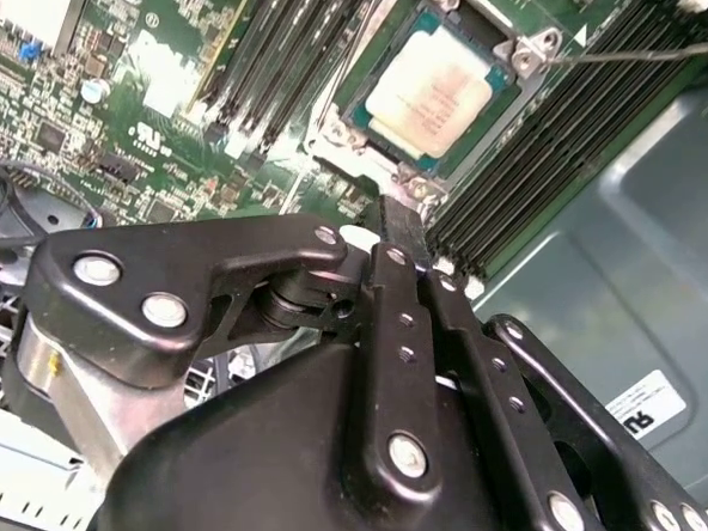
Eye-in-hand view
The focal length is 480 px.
How far does the socket seen at (333, 130) lie from the point of view of this shot?
1: 8.2 inches 2: 5.1 inches
1: 8.2 inches
The surface at (30, 199): how much farther than the surface at (470, 416)?
1: 13.3 inches 2: 3.0 inches 3: 6.3 inches
3: 6.3 inches
Check: the surface at (487, 86) nearer than 10 inches to camera?
1: No 2: Yes
2: Yes
Compute the depth of the surface at (402, 123) in camera coordinates.
1: 8.1 inches 2: 12.6 inches
1: 8.1 inches
In this image, which is closer: the surface at (373, 398) or the surface at (457, 189)?
1: the surface at (457, 189) 2: the surface at (373, 398)
2: the surface at (373, 398)
Quick sanity check: the surface at (286, 256) more than 2 inches out from the camera?
1: No 2: Yes
2: Yes
